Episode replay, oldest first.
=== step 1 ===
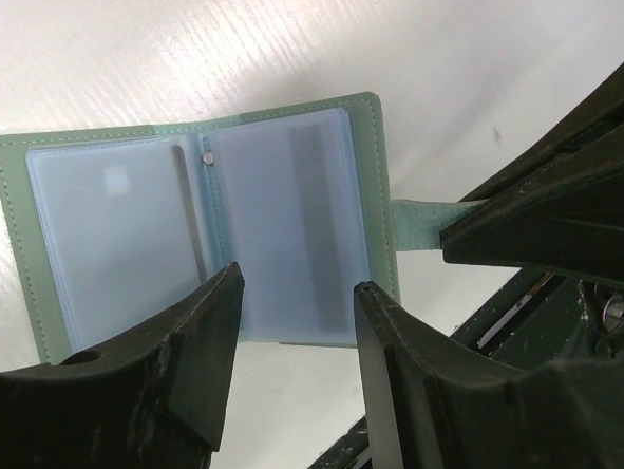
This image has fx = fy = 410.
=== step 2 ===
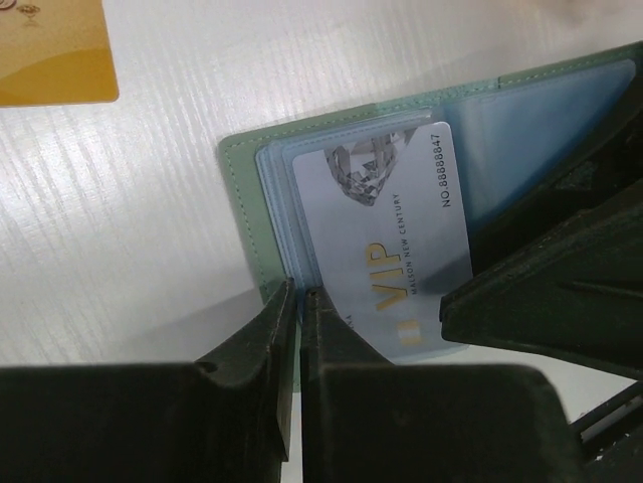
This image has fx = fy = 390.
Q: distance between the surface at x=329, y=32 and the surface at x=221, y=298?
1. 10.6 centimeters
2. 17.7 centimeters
1.

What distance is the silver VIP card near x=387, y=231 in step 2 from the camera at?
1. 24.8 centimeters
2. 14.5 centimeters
2.

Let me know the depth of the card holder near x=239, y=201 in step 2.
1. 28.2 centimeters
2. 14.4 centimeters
2.

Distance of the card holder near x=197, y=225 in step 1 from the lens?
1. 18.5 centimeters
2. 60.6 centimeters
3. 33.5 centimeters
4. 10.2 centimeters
1.

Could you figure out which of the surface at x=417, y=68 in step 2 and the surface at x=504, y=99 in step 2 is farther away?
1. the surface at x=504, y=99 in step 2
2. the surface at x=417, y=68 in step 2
2.

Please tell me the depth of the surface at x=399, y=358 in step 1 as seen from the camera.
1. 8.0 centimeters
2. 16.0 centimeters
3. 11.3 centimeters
1.

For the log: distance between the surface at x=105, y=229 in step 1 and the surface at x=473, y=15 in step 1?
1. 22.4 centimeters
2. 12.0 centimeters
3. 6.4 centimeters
1.

